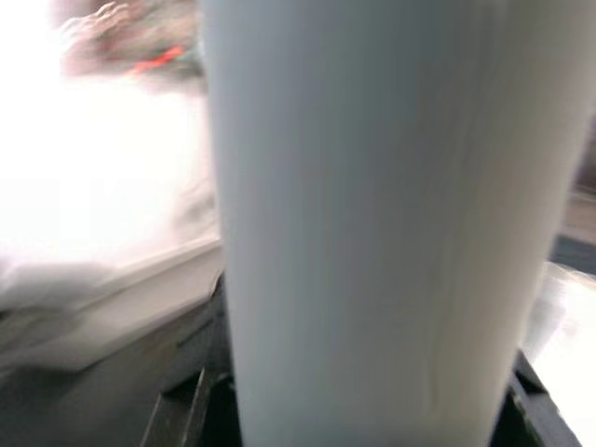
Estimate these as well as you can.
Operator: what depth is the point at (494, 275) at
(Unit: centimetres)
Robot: 5.0 cm
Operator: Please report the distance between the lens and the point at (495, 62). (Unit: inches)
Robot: 1.6 in
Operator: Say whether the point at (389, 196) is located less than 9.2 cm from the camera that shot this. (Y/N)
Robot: Y
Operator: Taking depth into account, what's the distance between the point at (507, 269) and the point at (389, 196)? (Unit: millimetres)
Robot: 21 mm
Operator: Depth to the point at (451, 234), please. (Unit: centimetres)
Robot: 4.7 cm
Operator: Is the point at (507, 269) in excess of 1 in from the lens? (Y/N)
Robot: Y
